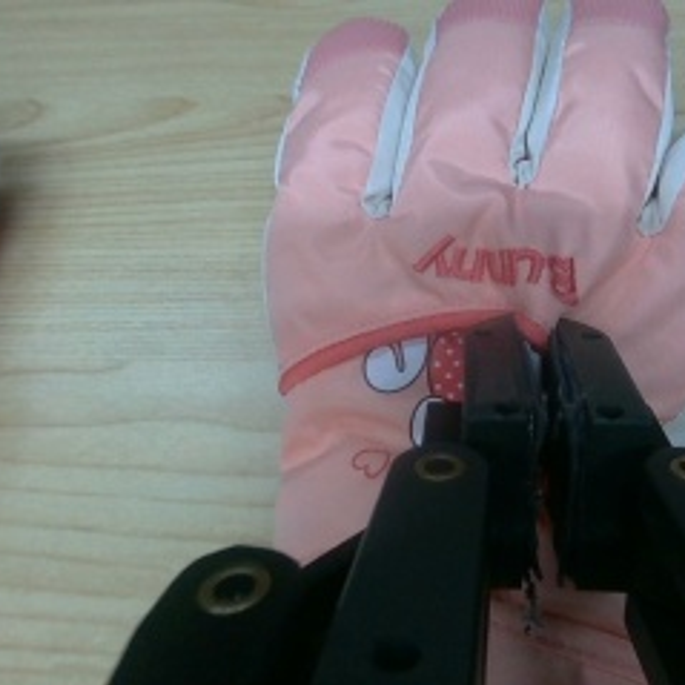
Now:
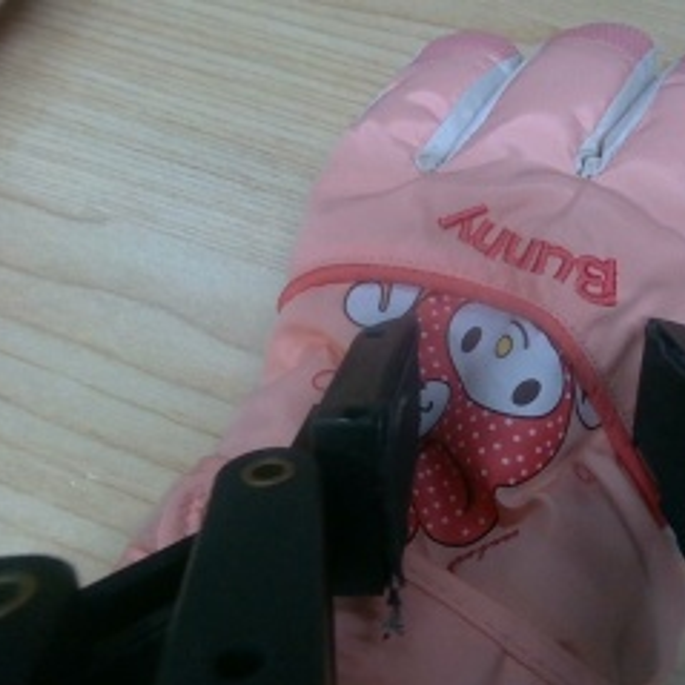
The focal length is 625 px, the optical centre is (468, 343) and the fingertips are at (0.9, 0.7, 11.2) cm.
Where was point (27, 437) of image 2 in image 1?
[115, 553]
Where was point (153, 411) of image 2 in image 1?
[208, 502]
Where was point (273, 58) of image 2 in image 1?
[216, 193]
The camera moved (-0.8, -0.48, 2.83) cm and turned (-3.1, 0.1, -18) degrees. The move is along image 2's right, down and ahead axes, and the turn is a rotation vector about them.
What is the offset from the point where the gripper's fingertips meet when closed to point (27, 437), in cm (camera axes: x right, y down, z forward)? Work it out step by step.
In image 1: (115, 553)
Lens distortion: small
Corrected for the turn = (115, 553) rotated by (3.1, -0.1, 18) degrees = (76, 399)
Shift in x = 76 - 27 = 49 px
Pixels from centre = 76 - 468 = -392 px
Depth = (focal length × move right - pixels from centre × move ahead) / shift = (625 × (-0.8) - (-392) × 2.83) / 49 = (-500 - (-1109.36)) / 49 = 609.36 / 49 = 12.4 cm
Right of the camera ≈ -8.9 cm
Down from the camera ≈ 1.9 cm
From the fingertips = (right, down, depth) - fingertips = (-8.9, 1.9, 12.4) - (0.9, 0.7, 11.2) = (-9.8, 1.2, 1.2) cm
Between the fingers? no
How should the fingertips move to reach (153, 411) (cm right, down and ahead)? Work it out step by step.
In image 1: (208, 502)
Lens distortion: small
Corrected for the turn = (208, 502) rotated by (3.1, -0.1, 18) degrees = (178, 380)
Shift in y = 380 - 411 = -31 px
Pixels from centre = 380 - 343 = 37 px
Depth = (focal length × move down - pixels from centre × move ahead) / shift = (625 × (-0.48) - 37 × 2.83) / (-31) = (-300 - 104.71) / (-31) = -404.71 / (-31) = 13.1 cm
Right of the camera = (x - centre x) × depth / focal length = (153 - 468) × 13.1 / 625 = -6.6 cm
Down from the camera = (y - centre y) × depth / focal length = (411 - 343) × 13.1 / 625 = 1.4 cm
From the fingertips = (right, down, depth) - fingertips = (-6.6, 1.4, 13.1) - (0.9, 0.7, 11.2) = (-7.5, 0.7, 1.9) cm
Between the fingers? no
